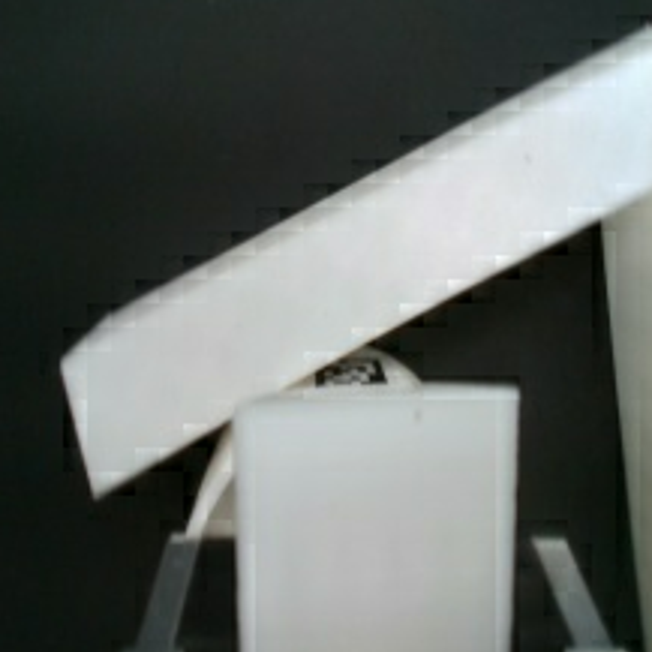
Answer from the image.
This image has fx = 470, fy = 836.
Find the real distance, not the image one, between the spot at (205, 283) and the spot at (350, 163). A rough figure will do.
Around 5 centimeters
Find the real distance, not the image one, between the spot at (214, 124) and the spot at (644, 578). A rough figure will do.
Around 16 centimeters
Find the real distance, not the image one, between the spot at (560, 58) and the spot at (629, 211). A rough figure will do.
Around 3 centimeters
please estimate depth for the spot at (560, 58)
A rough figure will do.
Around 14 centimeters
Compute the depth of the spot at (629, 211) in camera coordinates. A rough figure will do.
Around 13 centimeters
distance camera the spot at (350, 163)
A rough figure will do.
Around 14 centimeters
